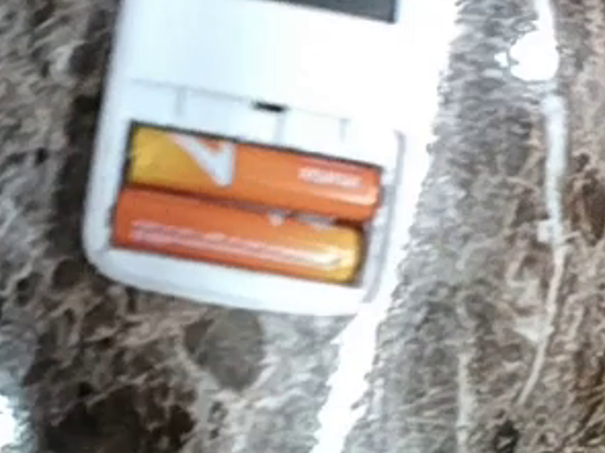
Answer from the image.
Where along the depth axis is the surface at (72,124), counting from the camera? 0.123m
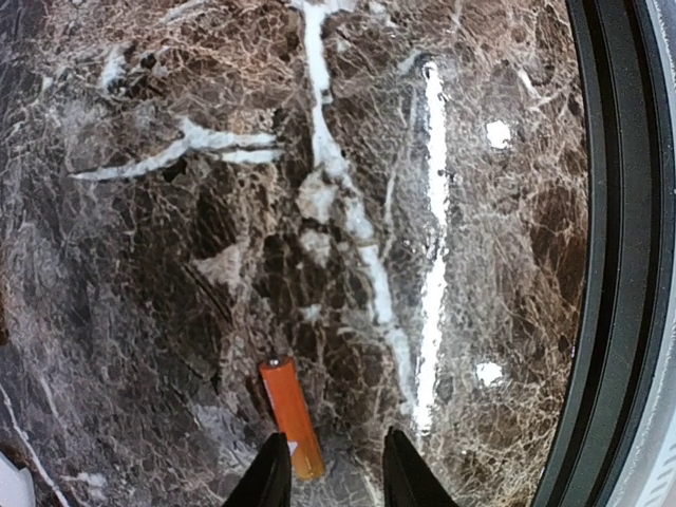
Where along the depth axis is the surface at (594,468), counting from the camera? 0.120m
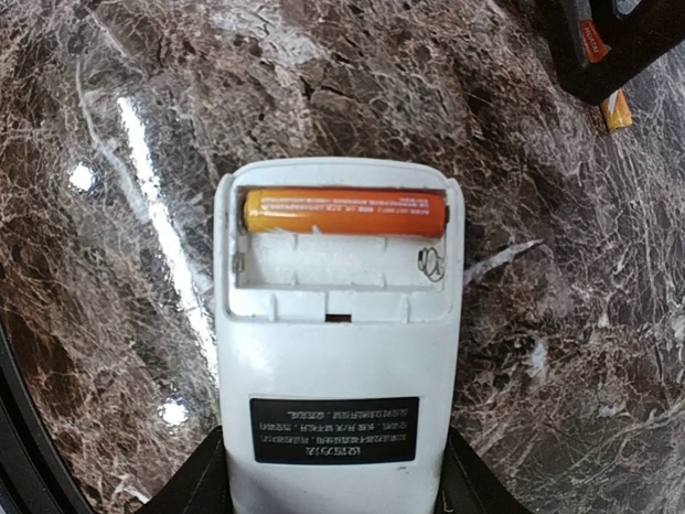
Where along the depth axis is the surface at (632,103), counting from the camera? 0.113m
